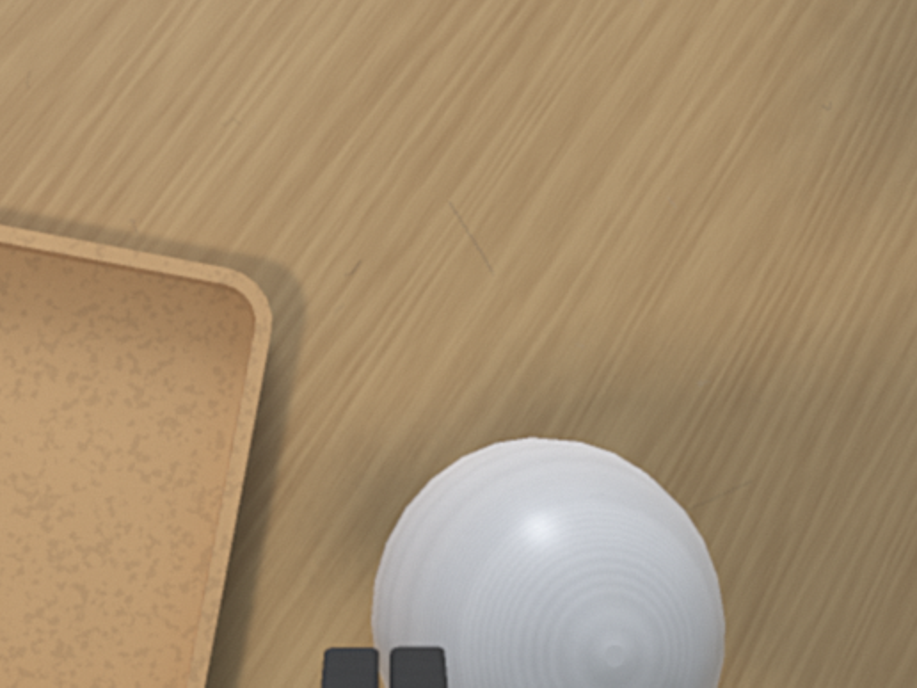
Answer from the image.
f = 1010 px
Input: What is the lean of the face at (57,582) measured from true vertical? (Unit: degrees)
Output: About 90 degrees.
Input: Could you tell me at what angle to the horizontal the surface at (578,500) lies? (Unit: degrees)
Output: About 49 degrees.
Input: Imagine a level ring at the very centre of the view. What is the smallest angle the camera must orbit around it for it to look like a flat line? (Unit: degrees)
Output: About 75 degrees.
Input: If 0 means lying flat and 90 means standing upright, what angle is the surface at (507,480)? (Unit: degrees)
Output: About 63 degrees.
